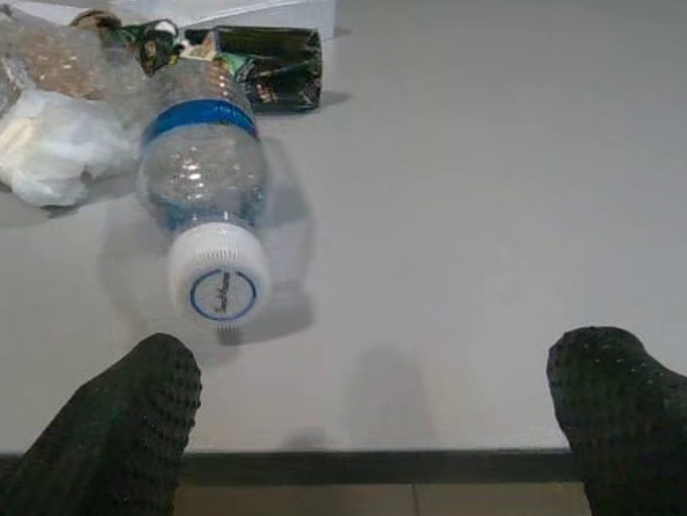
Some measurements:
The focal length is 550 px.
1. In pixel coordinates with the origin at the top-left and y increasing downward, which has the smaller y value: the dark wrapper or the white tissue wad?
The dark wrapper.
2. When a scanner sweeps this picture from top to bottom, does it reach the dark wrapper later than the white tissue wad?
No.
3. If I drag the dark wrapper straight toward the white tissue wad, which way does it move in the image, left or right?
Left.
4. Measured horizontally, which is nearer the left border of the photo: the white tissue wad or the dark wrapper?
The white tissue wad.
